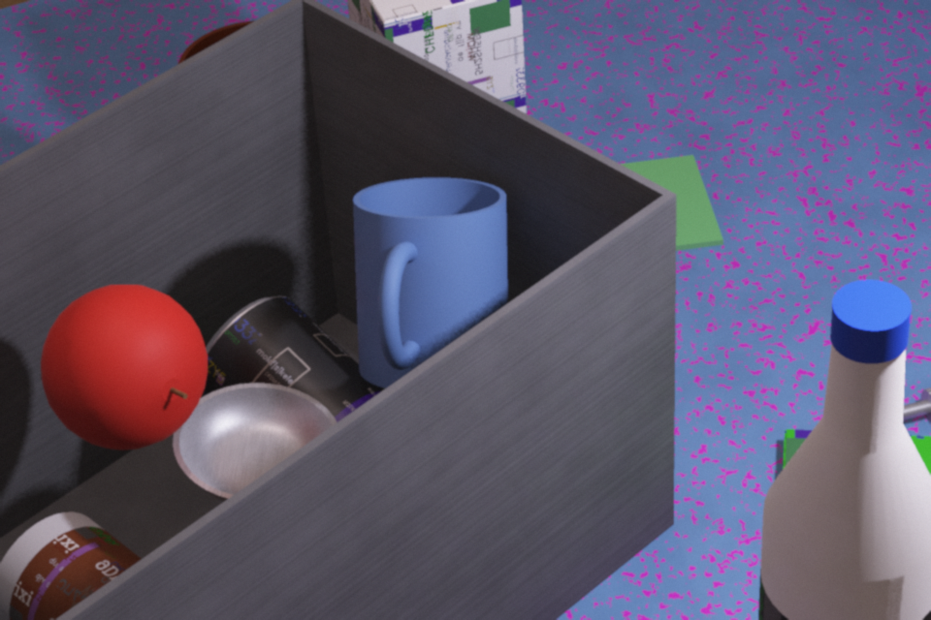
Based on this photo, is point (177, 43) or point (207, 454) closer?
point (207, 454)

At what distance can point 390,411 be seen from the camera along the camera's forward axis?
101.1cm

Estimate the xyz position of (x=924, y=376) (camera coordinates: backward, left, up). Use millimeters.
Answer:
(-1320, -256, -37)

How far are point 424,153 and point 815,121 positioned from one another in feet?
1.212

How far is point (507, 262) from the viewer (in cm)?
122.4

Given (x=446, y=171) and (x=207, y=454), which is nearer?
(x=207, y=454)

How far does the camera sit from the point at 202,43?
1467 millimetres

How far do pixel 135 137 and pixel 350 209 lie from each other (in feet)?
0.521

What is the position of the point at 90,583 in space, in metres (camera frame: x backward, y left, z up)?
(-1.137, 0.180, -0.132)

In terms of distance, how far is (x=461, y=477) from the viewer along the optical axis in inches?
42.29

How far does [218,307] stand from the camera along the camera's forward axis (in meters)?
1.302

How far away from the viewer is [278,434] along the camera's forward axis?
3.817ft

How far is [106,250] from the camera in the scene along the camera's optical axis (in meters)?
1.218

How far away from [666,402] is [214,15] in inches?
23.00

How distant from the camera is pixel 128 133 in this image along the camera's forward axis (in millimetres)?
1191

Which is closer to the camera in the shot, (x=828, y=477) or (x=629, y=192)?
(x=828, y=477)

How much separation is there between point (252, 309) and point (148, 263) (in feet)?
0.272
